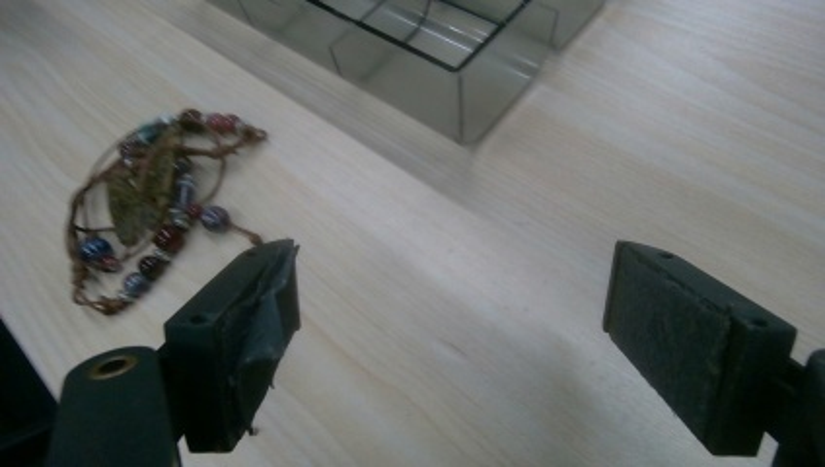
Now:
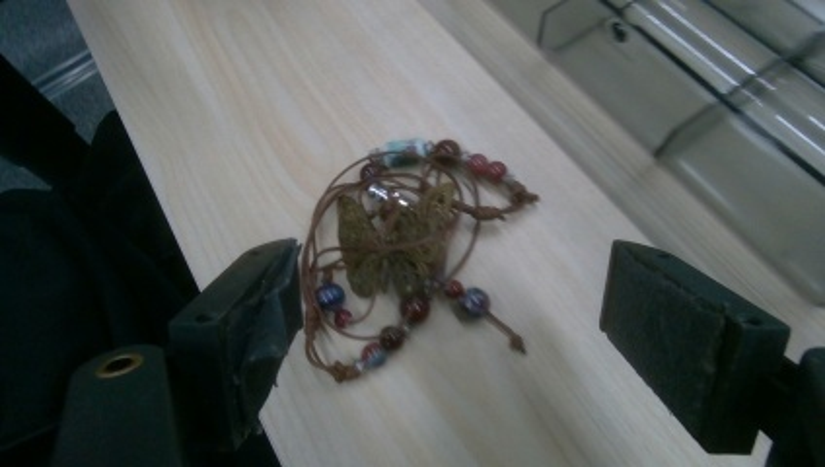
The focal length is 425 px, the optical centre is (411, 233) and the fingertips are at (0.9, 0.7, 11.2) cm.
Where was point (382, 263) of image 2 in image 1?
[135, 210]
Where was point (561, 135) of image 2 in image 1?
[286, 87]
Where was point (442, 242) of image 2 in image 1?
[181, 180]
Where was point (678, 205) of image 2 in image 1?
[376, 111]
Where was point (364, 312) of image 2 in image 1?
[130, 255]
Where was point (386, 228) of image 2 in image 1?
[139, 183]
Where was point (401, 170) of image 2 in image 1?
[156, 142]
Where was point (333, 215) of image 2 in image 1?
[103, 191]
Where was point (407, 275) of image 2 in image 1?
[152, 212]
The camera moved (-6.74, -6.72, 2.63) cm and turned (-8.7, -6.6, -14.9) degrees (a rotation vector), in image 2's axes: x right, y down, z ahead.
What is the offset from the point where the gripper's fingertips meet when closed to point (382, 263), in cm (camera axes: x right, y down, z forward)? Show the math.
Match in image 1: (135, 210)
Lens distortion: small
Corrected for the turn = (135, 210) rotated by (8.7, 6.6, 14.9) degrees = (215, 86)
Parallax in y = 86 − 263 = -177 px
Pixels from centre = 86 − 233 = -147 px
Depth = (focal length × move down − pixels from centre × move ahead) ÷ parallax = (425 × (-6.72) − (-147) × 2.63) ÷ (-177) = (-2856 − (-386.61)) ÷ (-177) = -2469.39 ÷ (-177) = 14.0 cm
Right of the camera = (x − centre x) × depth ÷ focal length = (382 − 411) × 14.0 ÷ 425 = -1.0 cm
Down from the camera = (y − centre y) × depth ÷ focal length = (263 − 233) × 14.0 ÷ 425 = 1.0 cm
Offset = (right, down, depth) − fingertips = (-1.0, 1.0, 14.0) − (0.9, 0.7, 11.2) = (-1.9, 0.3, 2.8) cm
Between the fingers? no
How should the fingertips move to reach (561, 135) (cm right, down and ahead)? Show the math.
Match in image 1: (286, 87)
Lens distortion: small
Corrected for the turn = (286, 87) rotated by (8.7, 6.6, 14.9) degrees = (382, -8)
Parallax in x = 382 − 561 = -179 px
Pixels from centre = 382 − 411 = -29 px
Depth = (focal length × move right − pixels from centre × move ahead) ÷ parallax = (425 × (-6.74) − (-29) × 2.63) ÷ (-179) = (-2864.5 − (-76.27)) ÷ (-179) = -2788.23 ÷ (-179) = 15.6 cm
Right of the camera = (x − centre x) × depth ÷ focal length = (561 − 411) × 15.6 ÷ 425 = 5.5 cm
Down from the camera = (y − centre y) × depth ÷ focal length = (135 − 233) × 15.6 ÷ 425 = -3.6 cm
Offset = (right, down, depth) − fingertips = (5.5, -3.6, 15.6) − (0.9, 0.7, 11.2) = (4.6, -4.3, 4.4) cm
Between the fingers? no
